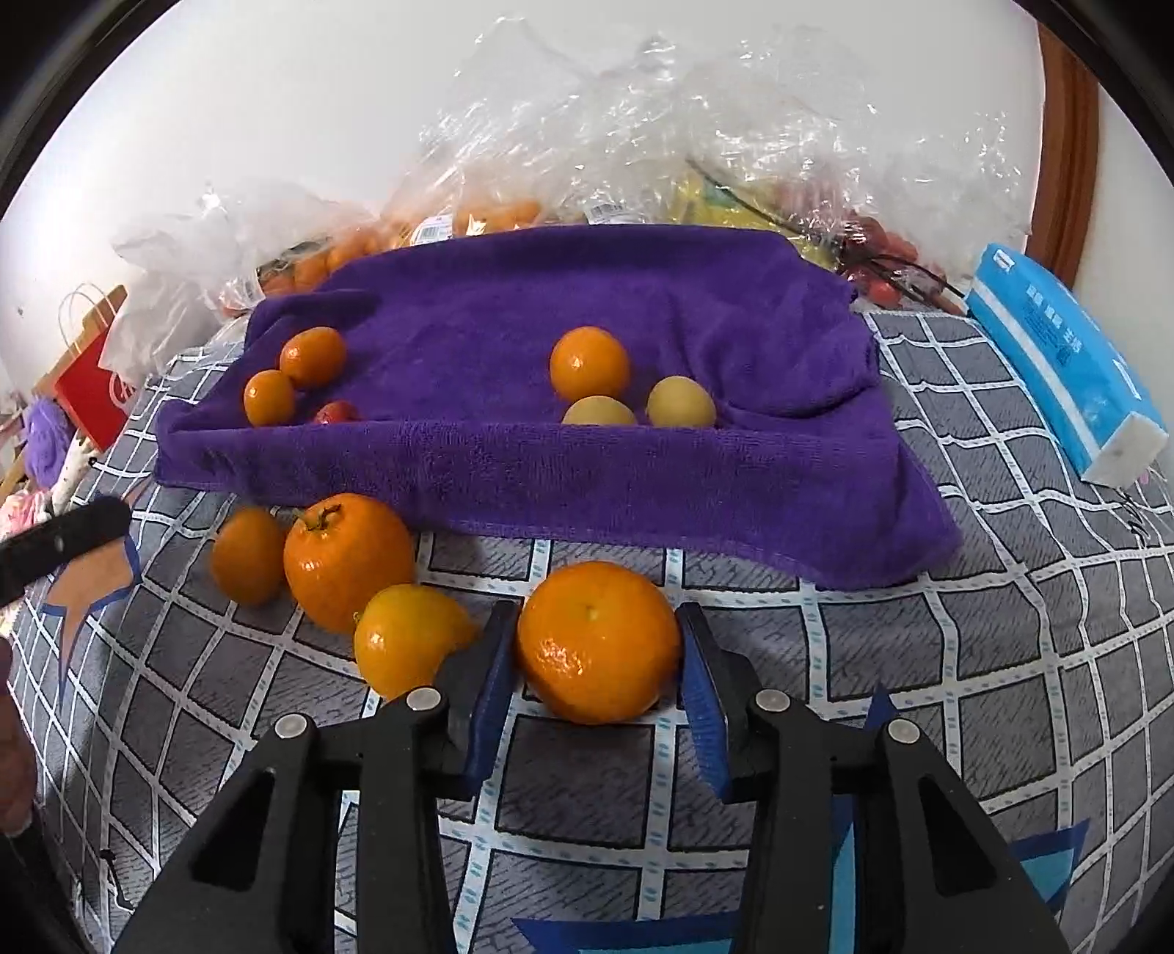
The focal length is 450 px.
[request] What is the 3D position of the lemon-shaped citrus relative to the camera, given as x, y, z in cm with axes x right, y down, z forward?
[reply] (-4.5, 3.4, 9.8)
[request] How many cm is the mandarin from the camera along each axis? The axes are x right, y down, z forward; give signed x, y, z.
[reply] (0.1, 3.2, 9.7)
